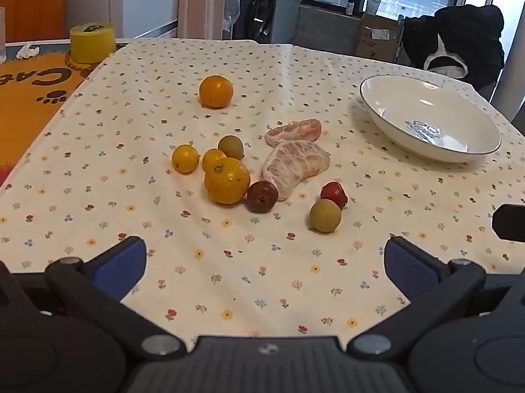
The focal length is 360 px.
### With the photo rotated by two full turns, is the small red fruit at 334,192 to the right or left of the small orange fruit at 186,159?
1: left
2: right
2

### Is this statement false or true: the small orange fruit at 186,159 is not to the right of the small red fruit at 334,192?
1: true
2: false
1

